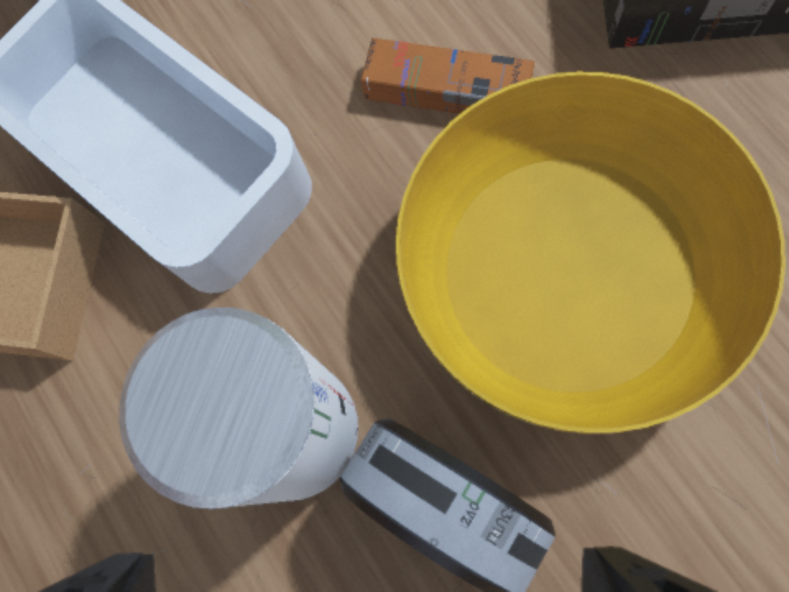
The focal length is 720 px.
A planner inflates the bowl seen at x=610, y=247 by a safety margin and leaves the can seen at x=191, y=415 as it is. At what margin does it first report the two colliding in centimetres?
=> 4.1 cm
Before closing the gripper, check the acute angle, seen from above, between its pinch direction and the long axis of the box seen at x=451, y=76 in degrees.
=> 14°
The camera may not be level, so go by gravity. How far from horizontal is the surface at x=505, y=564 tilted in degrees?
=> 42°
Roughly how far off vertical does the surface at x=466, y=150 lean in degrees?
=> 24°
